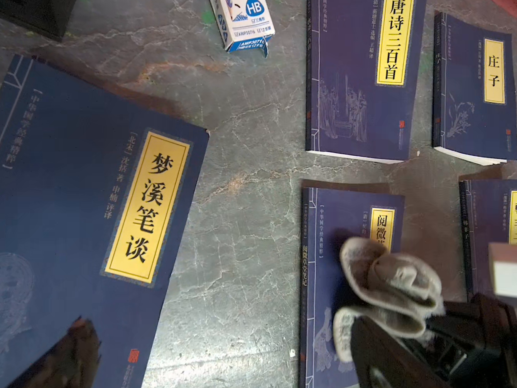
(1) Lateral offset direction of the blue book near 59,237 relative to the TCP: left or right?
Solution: From what I can see, left.
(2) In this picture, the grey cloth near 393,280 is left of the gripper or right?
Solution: Right, no doubt.
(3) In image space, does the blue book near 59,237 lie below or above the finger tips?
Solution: In the camera image, the blue book near 59,237 is above the finger tips.
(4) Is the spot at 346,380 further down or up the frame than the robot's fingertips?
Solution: In the frame, the spot at 346,380 appears further down.
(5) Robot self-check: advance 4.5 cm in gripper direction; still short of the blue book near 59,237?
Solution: yes
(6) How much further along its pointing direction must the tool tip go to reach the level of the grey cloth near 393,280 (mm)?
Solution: It's 112 mm.
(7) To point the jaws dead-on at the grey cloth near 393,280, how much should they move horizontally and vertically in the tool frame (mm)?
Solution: It's 154 mm right and 93 mm down in the gripper's frame.
